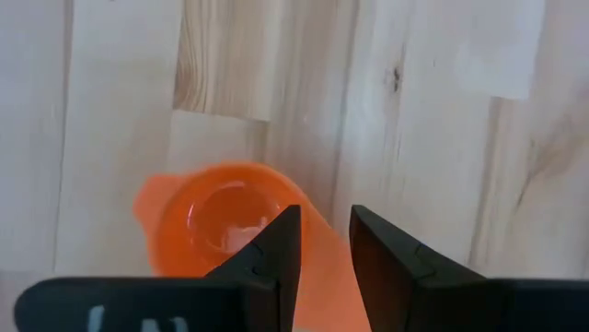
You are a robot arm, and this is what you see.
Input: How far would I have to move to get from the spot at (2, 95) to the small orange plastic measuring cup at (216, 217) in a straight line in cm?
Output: 10.1
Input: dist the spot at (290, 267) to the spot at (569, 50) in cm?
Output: 18.2
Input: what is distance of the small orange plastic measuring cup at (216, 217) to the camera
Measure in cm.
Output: 13.4
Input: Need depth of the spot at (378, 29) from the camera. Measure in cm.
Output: 14.1
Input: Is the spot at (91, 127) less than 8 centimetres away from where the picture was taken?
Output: no
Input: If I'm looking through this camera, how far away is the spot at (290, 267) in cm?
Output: 7.3
